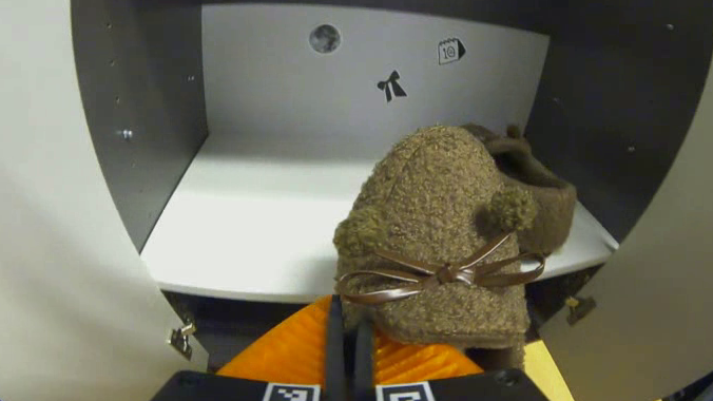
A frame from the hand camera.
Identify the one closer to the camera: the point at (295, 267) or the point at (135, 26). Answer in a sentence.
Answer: The point at (135, 26) is closer to the camera.
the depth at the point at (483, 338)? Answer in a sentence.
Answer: The point at (483, 338) sits about 11.5 cm away.
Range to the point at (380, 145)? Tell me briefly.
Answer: Roughly 47.5 cm.
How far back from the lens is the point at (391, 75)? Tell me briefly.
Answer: Maybe 41.9 cm.
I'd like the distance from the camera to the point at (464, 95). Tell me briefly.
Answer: 45.0 cm.
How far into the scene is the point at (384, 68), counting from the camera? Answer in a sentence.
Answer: It's about 41.0 cm away.
